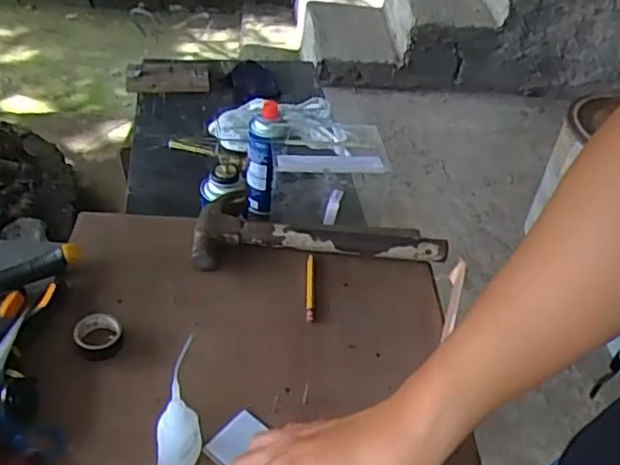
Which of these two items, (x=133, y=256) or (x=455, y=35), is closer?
(x=133, y=256)

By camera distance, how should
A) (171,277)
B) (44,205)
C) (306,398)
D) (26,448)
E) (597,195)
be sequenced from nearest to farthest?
1. (597,195)
2. (26,448)
3. (306,398)
4. (171,277)
5. (44,205)

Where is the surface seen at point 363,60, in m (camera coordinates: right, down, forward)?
(0.223, -0.715, 2.604)

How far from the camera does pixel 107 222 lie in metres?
0.729

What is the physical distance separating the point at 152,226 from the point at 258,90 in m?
0.688

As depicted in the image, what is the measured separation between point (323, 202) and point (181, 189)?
36.0 cm

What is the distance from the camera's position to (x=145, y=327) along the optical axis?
640 millimetres

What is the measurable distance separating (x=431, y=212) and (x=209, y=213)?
4.924 feet

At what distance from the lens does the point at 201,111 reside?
1.322m

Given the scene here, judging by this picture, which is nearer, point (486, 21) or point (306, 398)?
point (306, 398)

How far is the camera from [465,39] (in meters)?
2.618

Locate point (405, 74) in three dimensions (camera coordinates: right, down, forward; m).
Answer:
(0.403, -0.668, 2.662)

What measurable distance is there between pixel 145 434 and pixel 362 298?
0.269 metres

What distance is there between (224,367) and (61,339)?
163mm

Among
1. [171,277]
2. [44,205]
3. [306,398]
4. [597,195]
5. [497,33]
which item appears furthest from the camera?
[497,33]

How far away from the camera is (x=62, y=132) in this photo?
6.929 feet

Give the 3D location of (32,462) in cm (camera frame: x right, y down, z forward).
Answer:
(-21.8, 18.1, 49.5)

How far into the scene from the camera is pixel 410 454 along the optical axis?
1.222 ft

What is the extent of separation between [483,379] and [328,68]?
2.343 m

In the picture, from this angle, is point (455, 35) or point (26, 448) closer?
point (26, 448)

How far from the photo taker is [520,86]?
2730 mm

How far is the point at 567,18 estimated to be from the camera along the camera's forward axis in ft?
8.330

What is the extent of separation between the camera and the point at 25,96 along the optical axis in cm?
258.8
